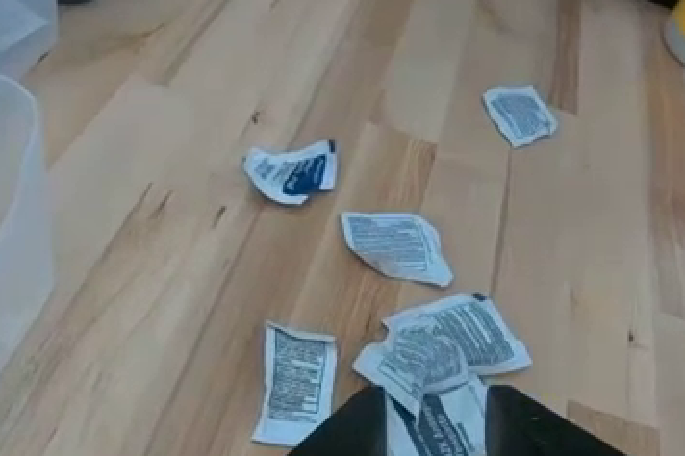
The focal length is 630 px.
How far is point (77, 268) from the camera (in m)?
0.261
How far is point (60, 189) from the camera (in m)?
0.283
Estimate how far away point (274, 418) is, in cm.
24.2
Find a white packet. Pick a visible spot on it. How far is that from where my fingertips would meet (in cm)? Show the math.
Where the fingertips would meet: at (440, 418), depth ≈ 11.0 cm
White packet: at (299, 353), depth ≈ 25.9 cm
Ahead = object depth - fingertip depth = 25.9 - 11.0 = 14.9 cm
Right of the fingertips ≈ -4.5 cm
Down from the fingertips ≈ -0.1 cm
Distance = √(ahead² + right² + down²) = √(14.9² + (-4.5)² + (-0.1)²) = 15.6 cm
